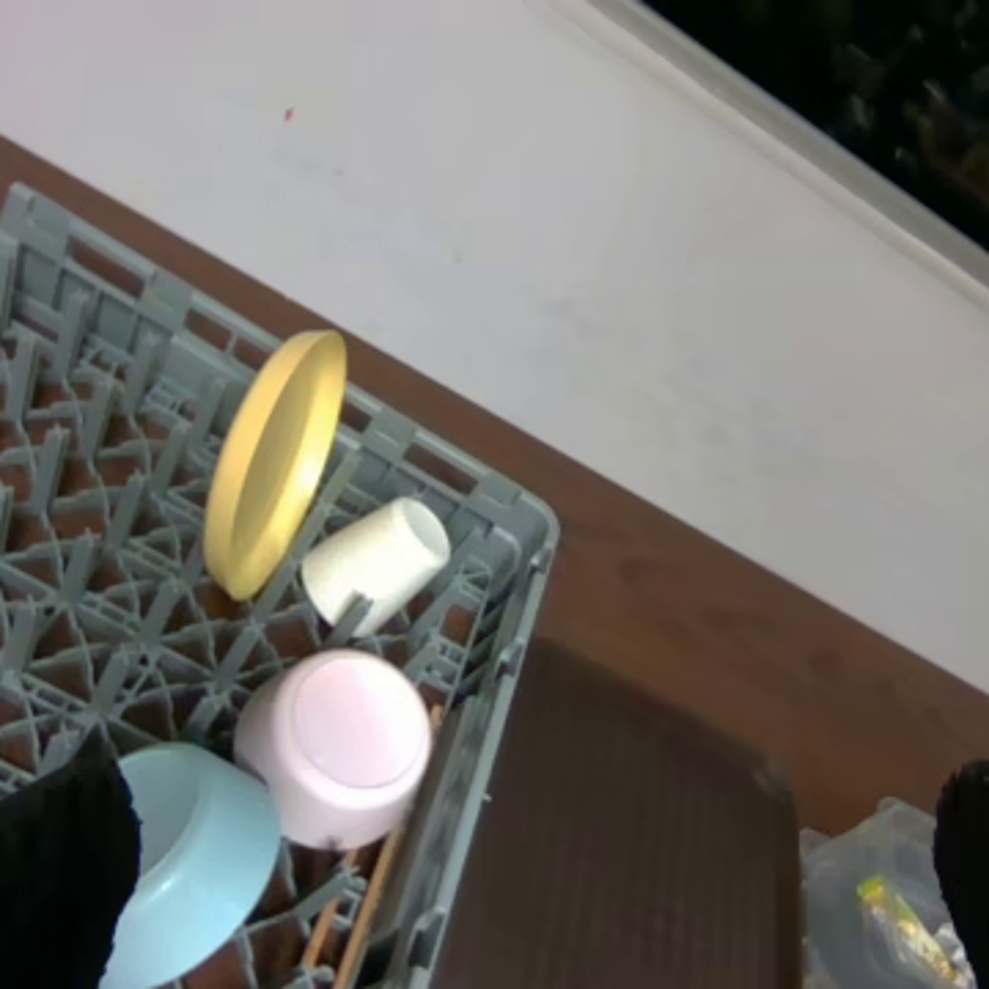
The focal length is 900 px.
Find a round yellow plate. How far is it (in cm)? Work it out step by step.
Position in the image: (267, 465)
Edge pixels: (225, 589), (319, 331)
Apparent size = sqrt((319 - 225)^2 + (589 - 331)^2) = 275 px
Actual size ≈ 16.8 cm
Depth = focal length * actual size / apparent size = 900 * 16.8 / 275 = 55.0 cm
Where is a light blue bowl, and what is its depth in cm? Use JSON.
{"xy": [207, 811], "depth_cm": 42.9}
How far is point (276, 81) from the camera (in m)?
0.712
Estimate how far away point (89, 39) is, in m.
0.715
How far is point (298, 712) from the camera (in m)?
0.509
